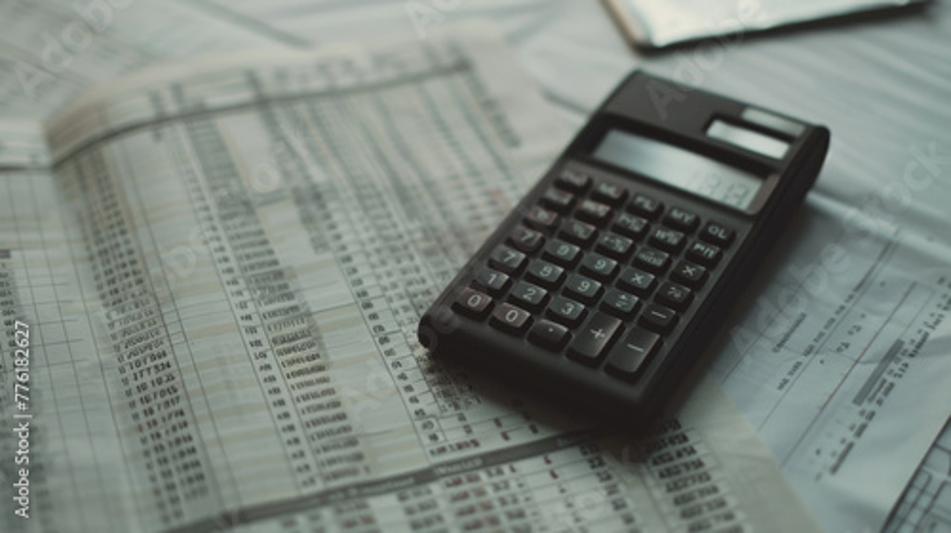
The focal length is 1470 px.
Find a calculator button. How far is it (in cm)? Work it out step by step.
Pixel: (594, 337)
Edge pixels: (575, 358), (615, 318)
Size in pixels = sqrt((615 - 575)^2 + (358 - 318)^2) = 57 px
Real size ≈ 1.7 cm
Depth = focal length * real size / size in pixels = 1470 * 1.7 / 57 = 43.8 cm
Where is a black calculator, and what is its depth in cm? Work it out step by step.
Pixel: (628, 248)
Edge pixels: (487, 370), (780, 115)
Size in pixels = sqrt((780 - 487)^2 + (370 - 115)^2) = 388 px
Real size ≈ 12.4 cm
Depth = focal length * real size / size in pixels = 1470 * 12.4 / 388 = 47.0 cm
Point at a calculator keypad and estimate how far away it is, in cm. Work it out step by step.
Pixel: (596, 273)
Edge pixels: (453, 303), (733, 240)
Size in pixels = sqrt((733 - 453)^2 + (303 - 240)^2) = 287 px
Real size ≈ 9.0 cm
Depth = focal length * real size / size in pixels = 1470 * 9.0 / 287 = 46.1 cm
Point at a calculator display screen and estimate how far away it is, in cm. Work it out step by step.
Pixel: (679, 168)
Edge pixels: (601, 141), (756, 195)
Size in pixels = sqrt((756 - 601)^2 + (195 - 141)^2) = 164 px
Real size ≈ 5.5 cm
Depth = focal length * real size / size in pixels = 1470 * 5.5 / 164 = 49.3 cm
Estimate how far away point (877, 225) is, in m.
0.514
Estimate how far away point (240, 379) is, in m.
0.451
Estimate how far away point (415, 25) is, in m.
0.607
